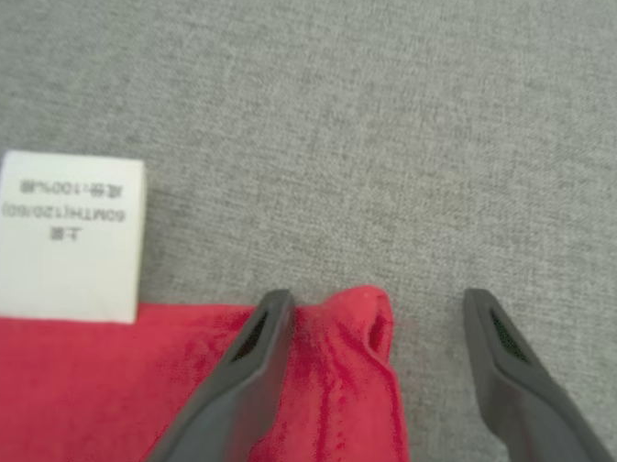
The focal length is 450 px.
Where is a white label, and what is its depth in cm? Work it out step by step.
Position in the image: (69, 205)
Edge pixels: (60, 319), (73, 155)
Span in pixels = √((73 − 60)² + (319 − 155)²) = 165 px
Real span ≈ 3.3 cm
Depth = focal length × real span / span in pixels = 450 × 3.3 / 165 = 9.0 cm
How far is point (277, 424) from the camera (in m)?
0.085
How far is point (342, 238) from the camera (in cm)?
10.9
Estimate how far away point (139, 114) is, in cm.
11.4
